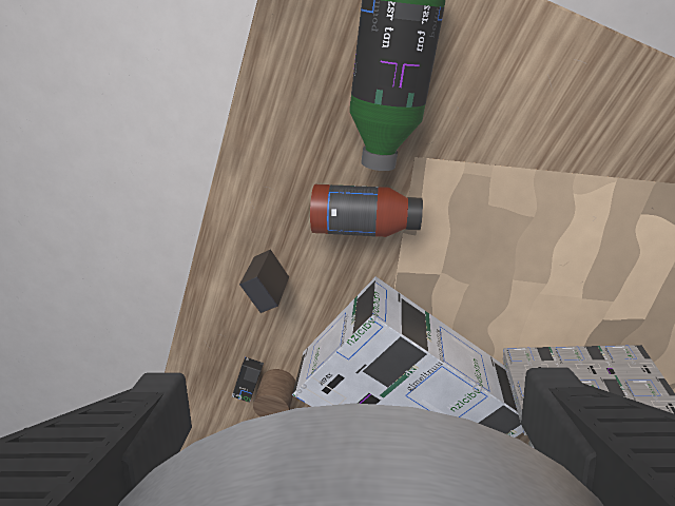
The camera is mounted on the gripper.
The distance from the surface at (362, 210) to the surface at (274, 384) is 0.26 m.
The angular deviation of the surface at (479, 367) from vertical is 0°.
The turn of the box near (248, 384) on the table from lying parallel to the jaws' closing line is 69°.
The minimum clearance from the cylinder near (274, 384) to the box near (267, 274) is 0.13 m.
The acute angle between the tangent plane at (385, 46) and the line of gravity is 74°.
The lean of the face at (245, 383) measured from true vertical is 90°.
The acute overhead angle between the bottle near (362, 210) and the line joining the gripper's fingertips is 2°.
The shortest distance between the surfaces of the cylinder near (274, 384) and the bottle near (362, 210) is 0.21 m.
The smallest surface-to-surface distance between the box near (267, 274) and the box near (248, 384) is 0.12 m.
